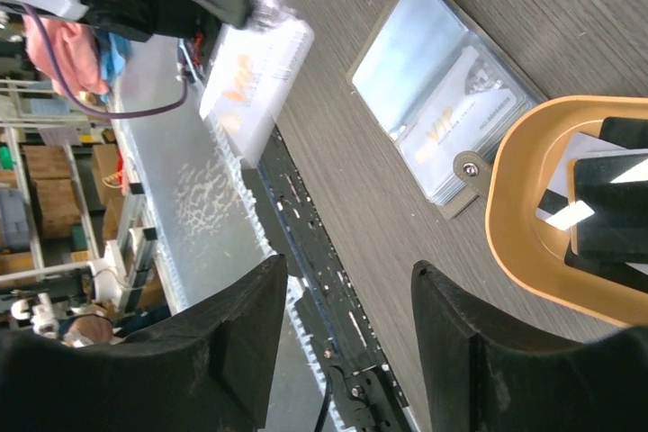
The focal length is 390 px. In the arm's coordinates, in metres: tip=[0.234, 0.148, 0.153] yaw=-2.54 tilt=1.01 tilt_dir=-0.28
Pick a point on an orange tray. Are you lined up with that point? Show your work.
Orange tray: pixel (527, 245)
Where the gripper would land if lowered straight down: (480, 231)
Gap right in the picture ≈ 0.016 m
Gap up in the picture ≈ -0.011 m
Picture right, in the arm's axes = (cos(yaw), sin(yaw)) = (cos(-2.54), sin(-2.54)) = (-0.824, -0.566)
Picture up, in the arm's axes = (-sin(yaw), cos(yaw)) = (0.566, -0.824)
Move = gap right · picture right + gap up · picture up = 0.016 · (-0.824, -0.566) + (-0.011) · (0.566, -0.824) = (-0.019, 0.000) m
Target = tip + move = (0.234, 0.148) + (-0.019, 0.000) = (0.215, 0.148) m
Length of the move = √((-0.019)² + 0.000²) = 0.019 m
Lined up (within 0.02 m)? 0.019 < 0.02, so yes
